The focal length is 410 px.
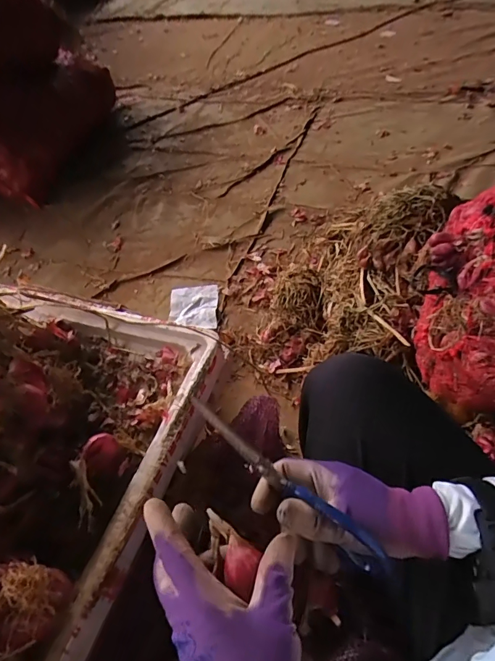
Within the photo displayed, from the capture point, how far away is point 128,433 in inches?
18.50

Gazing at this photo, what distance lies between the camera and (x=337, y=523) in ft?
1.015

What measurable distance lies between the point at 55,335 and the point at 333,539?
41.4 centimetres

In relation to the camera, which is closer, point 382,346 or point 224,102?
point 382,346

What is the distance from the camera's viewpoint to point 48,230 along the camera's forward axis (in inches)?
54.04

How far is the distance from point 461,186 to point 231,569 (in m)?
1.573

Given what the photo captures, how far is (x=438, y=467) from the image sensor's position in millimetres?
444

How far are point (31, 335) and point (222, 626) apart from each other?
1.260 feet

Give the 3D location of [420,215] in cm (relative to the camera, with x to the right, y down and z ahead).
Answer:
(35.8, -23.9, 85.9)

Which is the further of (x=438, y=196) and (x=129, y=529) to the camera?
(x=438, y=196)

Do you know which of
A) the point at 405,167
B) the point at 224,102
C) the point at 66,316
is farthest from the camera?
the point at 224,102

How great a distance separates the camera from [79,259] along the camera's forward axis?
1262mm

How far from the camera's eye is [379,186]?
1514 millimetres

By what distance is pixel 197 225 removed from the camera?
1341 mm

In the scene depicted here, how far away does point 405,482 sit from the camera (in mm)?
453

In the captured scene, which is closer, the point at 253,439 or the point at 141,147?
the point at 253,439

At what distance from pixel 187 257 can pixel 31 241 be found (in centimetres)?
53.4

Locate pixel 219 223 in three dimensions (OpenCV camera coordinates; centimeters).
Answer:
(-9.1, -34.7, 134.1)

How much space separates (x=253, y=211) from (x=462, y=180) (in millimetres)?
787

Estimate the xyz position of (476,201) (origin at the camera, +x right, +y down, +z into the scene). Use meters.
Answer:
(0.381, -0.214, 0.689)

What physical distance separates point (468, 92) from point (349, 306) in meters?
2.013

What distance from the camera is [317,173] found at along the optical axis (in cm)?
153.8

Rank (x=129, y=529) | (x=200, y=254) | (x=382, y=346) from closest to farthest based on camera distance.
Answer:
(x=129, y=529), (x=382, y=346), (x=200, y=254)
